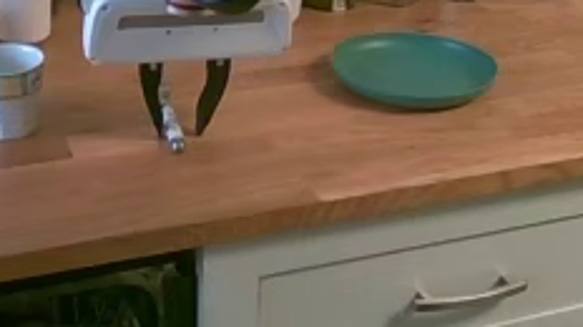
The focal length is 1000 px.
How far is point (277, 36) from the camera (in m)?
0.954
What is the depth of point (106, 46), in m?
0.929
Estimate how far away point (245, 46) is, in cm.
95.5
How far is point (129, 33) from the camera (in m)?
0.925
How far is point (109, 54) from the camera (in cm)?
93.4
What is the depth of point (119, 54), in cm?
93.6
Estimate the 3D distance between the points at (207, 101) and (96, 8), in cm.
16.2
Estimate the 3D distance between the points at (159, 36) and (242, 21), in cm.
8.0
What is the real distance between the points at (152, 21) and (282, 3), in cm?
12.2
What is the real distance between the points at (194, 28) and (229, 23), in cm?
3.4
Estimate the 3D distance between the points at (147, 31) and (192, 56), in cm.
5.4
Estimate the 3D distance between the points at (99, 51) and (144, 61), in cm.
4.6
